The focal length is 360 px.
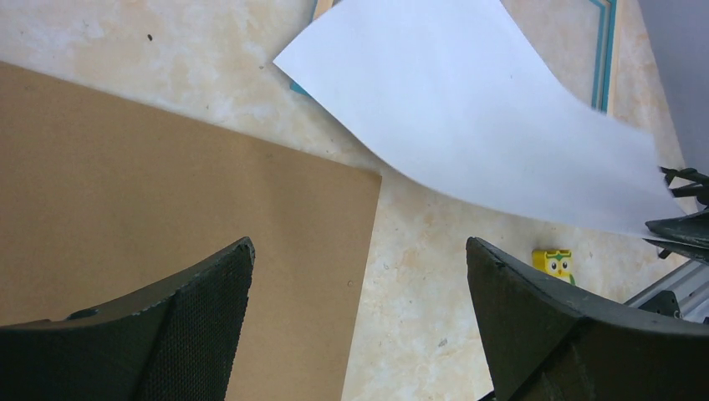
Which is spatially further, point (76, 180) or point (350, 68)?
point (350, 68)

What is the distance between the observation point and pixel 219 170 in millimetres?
314

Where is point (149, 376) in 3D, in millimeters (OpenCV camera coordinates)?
(-44, 37, 74)

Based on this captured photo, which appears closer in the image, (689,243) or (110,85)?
(689,243)

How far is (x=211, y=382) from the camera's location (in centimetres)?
10.5

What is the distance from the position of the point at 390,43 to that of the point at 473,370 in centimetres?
37.3

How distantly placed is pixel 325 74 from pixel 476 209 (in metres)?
0.23

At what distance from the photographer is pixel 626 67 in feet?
1.85

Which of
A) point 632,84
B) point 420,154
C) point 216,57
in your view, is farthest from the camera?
point 632,84

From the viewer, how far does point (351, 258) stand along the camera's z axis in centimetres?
35.3

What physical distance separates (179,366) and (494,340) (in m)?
0.09

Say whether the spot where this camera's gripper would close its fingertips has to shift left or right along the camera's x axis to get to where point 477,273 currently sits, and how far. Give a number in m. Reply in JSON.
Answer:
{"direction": "right", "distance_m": 0.043}

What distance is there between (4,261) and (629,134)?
708 millimetres

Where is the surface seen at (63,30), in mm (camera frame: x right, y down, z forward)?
(-232, -133, 280)

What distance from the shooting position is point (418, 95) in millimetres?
400

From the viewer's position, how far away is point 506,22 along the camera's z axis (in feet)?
1.53

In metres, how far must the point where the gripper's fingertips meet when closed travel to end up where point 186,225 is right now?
0.21

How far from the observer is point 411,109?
0.40 metres

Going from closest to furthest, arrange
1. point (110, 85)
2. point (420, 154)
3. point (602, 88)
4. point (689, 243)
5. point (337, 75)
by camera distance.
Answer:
point (689, 243) < point (110, 85) < point (337, 75) < point (420, 154) < point (602, 88)

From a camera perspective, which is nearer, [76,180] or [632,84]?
[76,180]

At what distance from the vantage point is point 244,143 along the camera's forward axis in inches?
12.76

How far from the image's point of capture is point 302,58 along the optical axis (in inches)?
13.73

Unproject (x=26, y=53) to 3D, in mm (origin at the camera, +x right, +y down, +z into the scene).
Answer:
(-251, -111, 269)

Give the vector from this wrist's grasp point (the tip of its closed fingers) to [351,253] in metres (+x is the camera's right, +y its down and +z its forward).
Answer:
(-0.009, 0.032, 0.204)

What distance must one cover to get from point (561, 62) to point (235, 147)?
1.507 feet

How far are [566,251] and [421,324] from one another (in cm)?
21.6

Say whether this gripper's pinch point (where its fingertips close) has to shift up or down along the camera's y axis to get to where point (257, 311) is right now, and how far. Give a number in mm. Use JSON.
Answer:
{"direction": "down", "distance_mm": 77}
